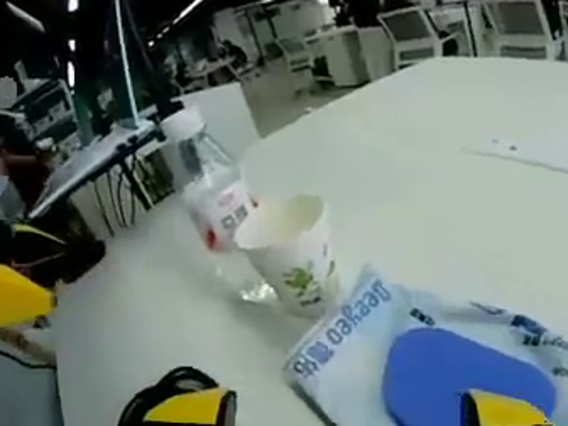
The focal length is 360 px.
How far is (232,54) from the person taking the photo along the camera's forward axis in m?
5.391

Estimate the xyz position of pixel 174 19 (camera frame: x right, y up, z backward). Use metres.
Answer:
(-1.831, 3.053, -4.903)

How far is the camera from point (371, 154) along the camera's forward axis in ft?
1.646

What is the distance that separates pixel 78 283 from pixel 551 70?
105.8 cm

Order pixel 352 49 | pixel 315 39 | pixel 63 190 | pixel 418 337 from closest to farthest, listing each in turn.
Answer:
pixel 418 337
pixel 63 190
pixel 352 49
pixel 315 39

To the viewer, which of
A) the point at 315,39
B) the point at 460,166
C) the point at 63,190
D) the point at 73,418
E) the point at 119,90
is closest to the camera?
the point at 73,418

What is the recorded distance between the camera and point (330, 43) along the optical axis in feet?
12.644

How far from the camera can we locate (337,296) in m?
0.283

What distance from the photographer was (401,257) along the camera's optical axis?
0.298m

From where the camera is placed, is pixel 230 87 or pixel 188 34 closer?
pixel 230 87

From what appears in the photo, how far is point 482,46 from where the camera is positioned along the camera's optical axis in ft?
9.401

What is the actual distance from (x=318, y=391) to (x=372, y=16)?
135.10 inches

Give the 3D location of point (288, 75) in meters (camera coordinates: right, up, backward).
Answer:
(0.011, 1.988, -4.904)

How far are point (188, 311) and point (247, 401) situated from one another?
140 mm

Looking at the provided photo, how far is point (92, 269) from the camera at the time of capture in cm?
54.6

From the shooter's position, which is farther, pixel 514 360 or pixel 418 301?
pixel 418 301

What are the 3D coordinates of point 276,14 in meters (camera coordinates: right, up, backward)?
(-0.232, 3.161, -5.081)

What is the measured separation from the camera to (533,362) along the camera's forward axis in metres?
0.160

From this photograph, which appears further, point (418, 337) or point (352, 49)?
point (352, 49)

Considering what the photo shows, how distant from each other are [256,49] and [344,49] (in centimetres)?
216.6

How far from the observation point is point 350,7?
3024 mm

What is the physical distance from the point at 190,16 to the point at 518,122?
5.775m

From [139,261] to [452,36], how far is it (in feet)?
9.528
